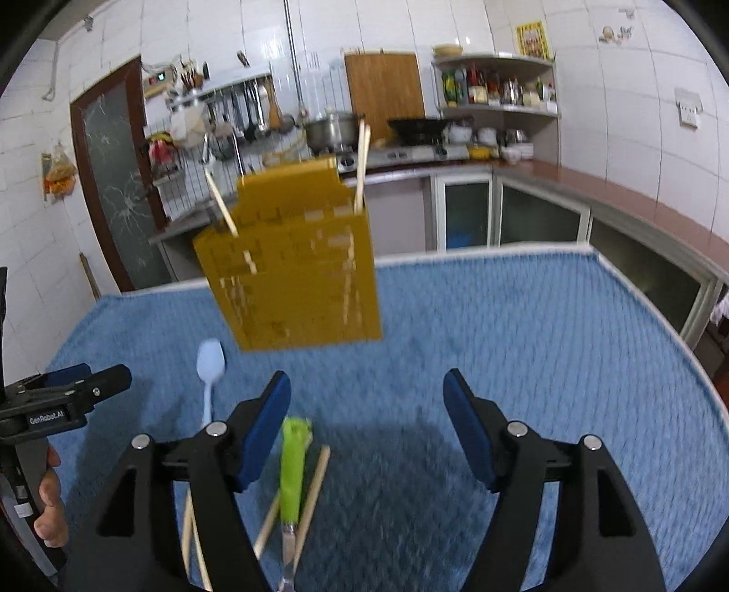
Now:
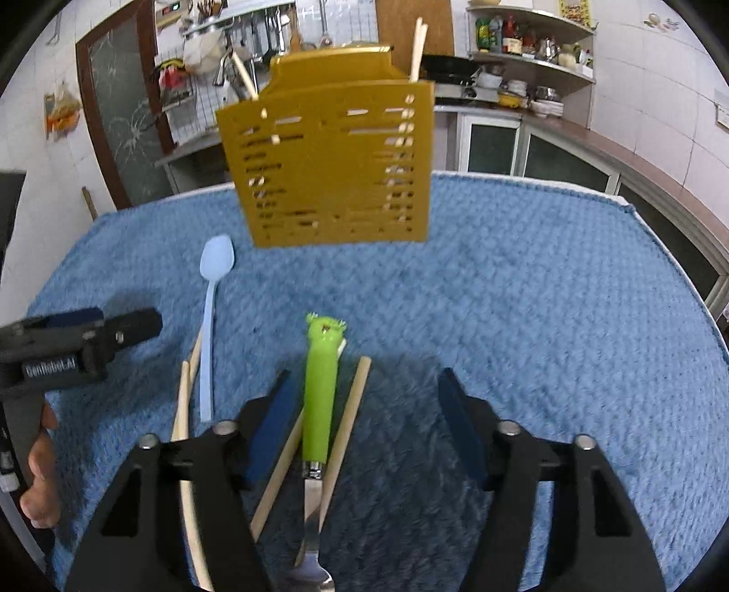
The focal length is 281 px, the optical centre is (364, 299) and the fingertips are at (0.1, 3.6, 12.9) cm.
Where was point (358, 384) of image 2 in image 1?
[321, 468]
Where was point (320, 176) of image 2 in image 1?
[284, 295]
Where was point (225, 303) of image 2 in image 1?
[220, 402]
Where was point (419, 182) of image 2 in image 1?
[367, 295]
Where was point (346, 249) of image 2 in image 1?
[314, 352]
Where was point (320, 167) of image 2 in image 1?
[284, 288]
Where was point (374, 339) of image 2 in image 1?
[334, 433]
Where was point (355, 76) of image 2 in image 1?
[307, 196]
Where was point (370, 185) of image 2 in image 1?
[327, 299]
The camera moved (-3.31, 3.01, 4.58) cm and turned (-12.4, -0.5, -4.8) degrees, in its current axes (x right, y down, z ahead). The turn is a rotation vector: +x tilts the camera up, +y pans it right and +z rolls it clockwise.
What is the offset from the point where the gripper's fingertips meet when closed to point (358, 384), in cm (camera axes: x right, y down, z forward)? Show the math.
Same point in image 1: (321, 468)
Lens distortion: too large to triangulate
Depth by eye ≈ 13.9 cm
Right of the camera ≈ -0.3 cm
Down from the camera ≈ 4.4 cm
Offset = (right, down, depth) - fingertips = (-0.3, 4.4, 13.9) - (0.1, 3.6, 12.9) = (-0.4, 0.8, 1.0) cm
Would closing now pinch that exact spot? maybe
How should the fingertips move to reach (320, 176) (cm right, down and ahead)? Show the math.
Same point in image 1: (284, 295)
Lens distortion: too large to triangulate
Depth by eye ≈ 18.7 cm
Right of the camera ≈ -3.2 cm
Down from the camera ≈ -8.9 cm
Offset = (right, down, depth) - fingertips = (-3.2, -8.9, 18.7) - (0.1, 3.6, 12.9) = (-3.3, -12.5, 5.8) cm
Would closing now pinch that exact spot? no
